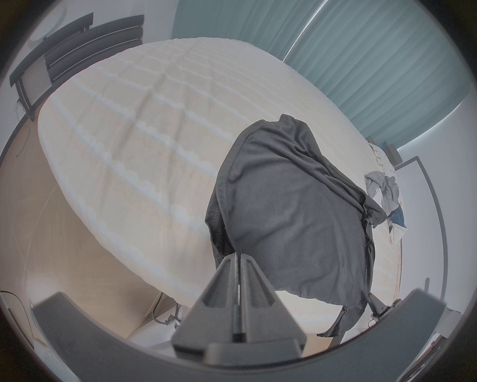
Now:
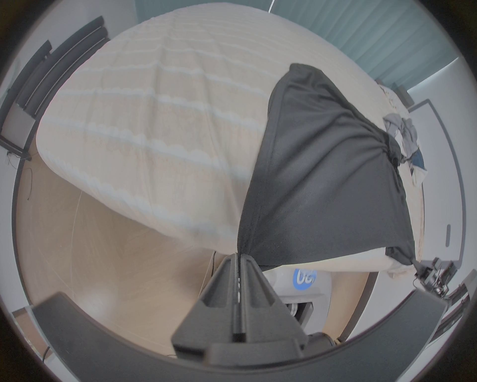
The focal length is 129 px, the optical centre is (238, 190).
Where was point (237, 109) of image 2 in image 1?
[199, 150]
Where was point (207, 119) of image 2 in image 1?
[168, 154]
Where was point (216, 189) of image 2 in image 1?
[152, 222]
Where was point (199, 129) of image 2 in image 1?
[156, 162]
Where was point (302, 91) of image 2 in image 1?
[273, 142]
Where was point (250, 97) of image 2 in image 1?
[217, 141]
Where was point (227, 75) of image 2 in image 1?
[205, 115]
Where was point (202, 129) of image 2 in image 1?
[159, 163]
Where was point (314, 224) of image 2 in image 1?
hidden
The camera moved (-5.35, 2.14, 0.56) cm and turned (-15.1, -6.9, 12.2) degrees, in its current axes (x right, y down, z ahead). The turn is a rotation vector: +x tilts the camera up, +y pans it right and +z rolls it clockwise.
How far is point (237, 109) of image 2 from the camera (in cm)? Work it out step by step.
Match in image 1: (199, 150)
Lens distortion: too large to triangulate
Depth by eye ≈ 17.0 cm
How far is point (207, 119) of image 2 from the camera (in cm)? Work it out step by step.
Match in image 1: (168, 154)
Lens distortion: too large to triangulate
Depth by eye ≈ 15.7 cm
